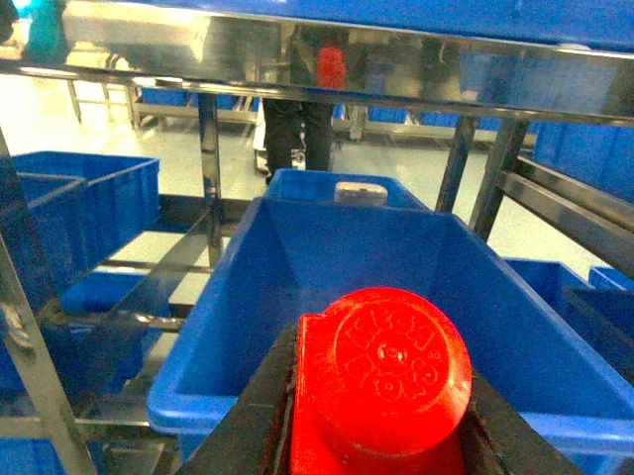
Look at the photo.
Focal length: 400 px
Of the red block at [391, 372] and point [539, 157], the one with the larger depth is point [539, 157].
Relative to the camera, point [608, 169] sits at a depth of 84.6 cm.
When point [264, 387] and point [418, 28] are compared by distance to the camera, the closer is point [264, 387].
